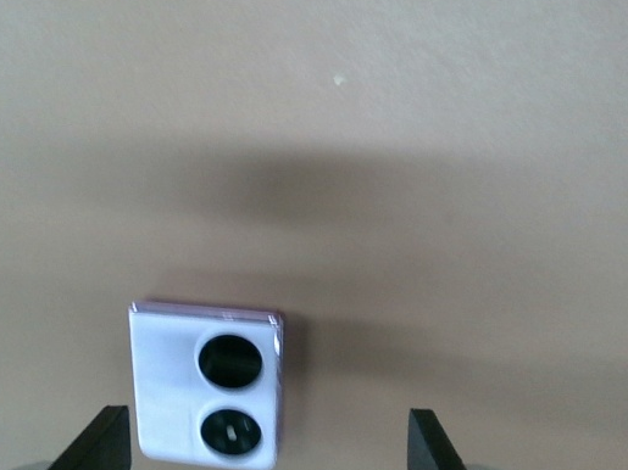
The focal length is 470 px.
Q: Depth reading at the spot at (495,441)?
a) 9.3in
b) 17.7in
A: a)
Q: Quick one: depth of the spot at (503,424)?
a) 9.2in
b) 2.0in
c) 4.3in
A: a)
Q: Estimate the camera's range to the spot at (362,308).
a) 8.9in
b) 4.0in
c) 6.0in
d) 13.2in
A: a)
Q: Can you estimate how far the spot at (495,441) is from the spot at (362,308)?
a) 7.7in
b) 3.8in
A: b)
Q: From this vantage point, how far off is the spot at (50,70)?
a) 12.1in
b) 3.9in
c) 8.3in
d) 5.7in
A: c)
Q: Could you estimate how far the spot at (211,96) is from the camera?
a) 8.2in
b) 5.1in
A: a)
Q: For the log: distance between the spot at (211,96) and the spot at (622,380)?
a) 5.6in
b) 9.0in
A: b)
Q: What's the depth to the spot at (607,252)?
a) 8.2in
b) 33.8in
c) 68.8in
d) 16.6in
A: a)
